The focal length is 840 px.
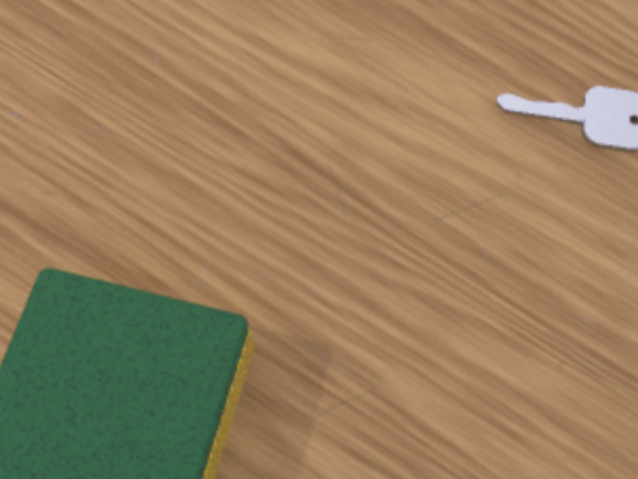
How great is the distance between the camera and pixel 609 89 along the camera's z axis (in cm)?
28.1

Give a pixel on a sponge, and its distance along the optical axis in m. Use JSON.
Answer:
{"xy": [87, 442], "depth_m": 0.218}

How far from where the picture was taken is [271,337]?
0.838ft

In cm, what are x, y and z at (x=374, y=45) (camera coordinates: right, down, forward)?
(1.9, -6.7, 29.1)

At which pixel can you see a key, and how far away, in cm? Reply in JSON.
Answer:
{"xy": [594, 116], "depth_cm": 27.8}

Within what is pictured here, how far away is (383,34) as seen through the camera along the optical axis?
29.2 cm

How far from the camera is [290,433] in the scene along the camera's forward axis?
0.806 ft

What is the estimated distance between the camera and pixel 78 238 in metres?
0.27

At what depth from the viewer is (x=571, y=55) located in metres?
0.29

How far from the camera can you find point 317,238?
0.27 meters

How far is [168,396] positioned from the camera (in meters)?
0.22
